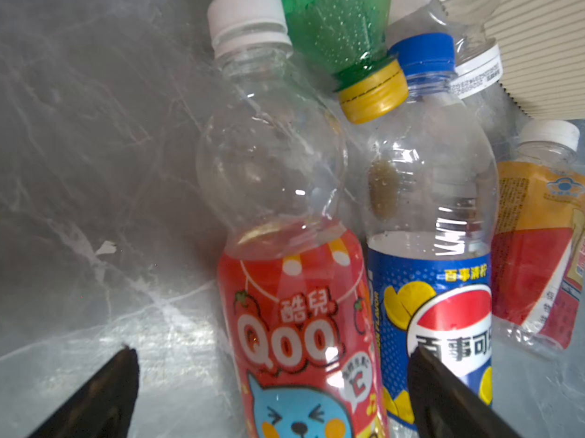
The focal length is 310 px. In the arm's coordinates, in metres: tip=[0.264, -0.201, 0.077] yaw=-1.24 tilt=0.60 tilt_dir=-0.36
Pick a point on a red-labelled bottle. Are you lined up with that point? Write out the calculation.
Red-labelled bottle: pixel (293, 348)
Going straight down, the gripper lands at: (252, 341)
Offset right in the image: about 0.011 m
Offset up in the image: about -0.001 m
Image right, in the arm's axes = (cos(yaw), sin(yaw)) = (cos(-1.24), sin(-1.24)) = (0.325, -0.946)
Image up, in the arm's axes = (-sin(yaw), cos(yaw)) = (0.946, 0.325)
Move = offset right * image right + offset up * image up = 0.011 * (0.325, -0.946) + (-0.001) * (0.946, 0.325) = (0.003, -0.011) m
New position = tip + move = (0.264, -0.201) + (0.003, -0.011) = (0.267, -0.212) m
Distance to move = sqrt(0.003^2 + (-0.011)^2) = 0.011 m
Lined up (within 0.02 m)? 0.011 < 0.02, so yes
